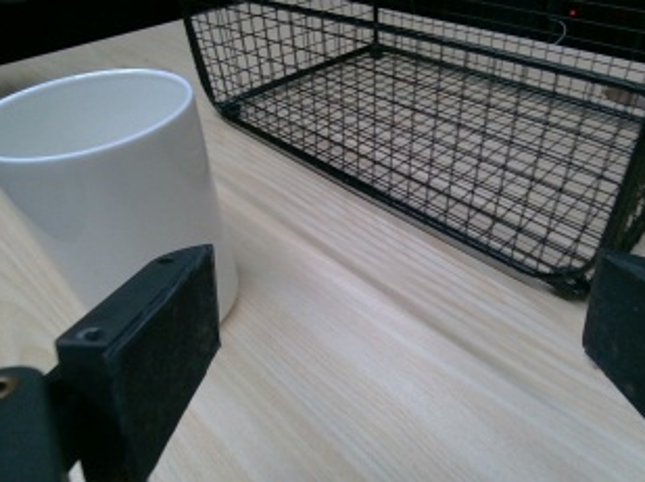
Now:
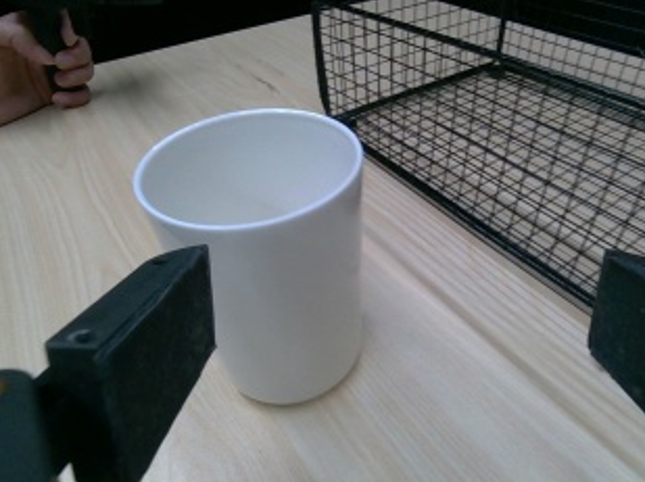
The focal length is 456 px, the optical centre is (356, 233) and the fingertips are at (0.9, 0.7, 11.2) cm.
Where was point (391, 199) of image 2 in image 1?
[273, 169]
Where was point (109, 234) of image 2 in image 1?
out of view
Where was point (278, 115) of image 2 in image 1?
[118, 77]
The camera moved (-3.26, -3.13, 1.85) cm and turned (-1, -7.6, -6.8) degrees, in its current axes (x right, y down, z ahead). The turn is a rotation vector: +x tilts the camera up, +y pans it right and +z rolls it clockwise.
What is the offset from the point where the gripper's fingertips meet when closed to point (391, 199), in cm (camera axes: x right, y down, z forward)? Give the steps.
Same point in image 1: (273, 169)
Lens distortion: small
With the camera's turn undone = (273, 169) rotated by (1, 7.6, 6.8) degrees = (343, 156)
Parallax in x = 343 - 391 = -48 px
Pixels from centre = 343 - 356 = -13 px
Depth = (focal length * move right - pixels from centre * move ahead) / parallax = (456 * (-3.26) - (-13) * 1.85) / (-48) = (-1486.56 - (-24.05)) / (-48) = -1462.51 / (-48) = 30.5 cm
Right of the camera = (x - centre x) * depth / focal length = (391 - 356) * 30.5 / 456 = 2.3 cm
Down from the camera = (y - centre y) * depth / focal length = (199 - 233) * 30.5 / 456 = -2.3 cm
Offset = (right, down, depth) - fingertips = (2.3, -2.3, 30.5) - (0.9, 0.7, 11.2) = (1.4, -3.0, 19.3) cm
Between the fingers? no
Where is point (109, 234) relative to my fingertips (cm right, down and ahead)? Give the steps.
Same point in image 1: out of view, so can't triangulate
Estimated depth ~ 28.2 cm
Right of the camera = (x - centre x) * depth / focal length = (109 - 356) * 28.2 / 456 = -15.3 cm
Down from the camera = (y - centre y) * depth / focal length = (234 - 233) * 28.2 / 456 = 0.1 cm
Offset = (right, down, depth) - fingertips = (-15.3, 0.1, 28.2) - (0.9, 0.7, 11.2) = (-16.2, -0.6, 17.0) cm
Between the fingers? no
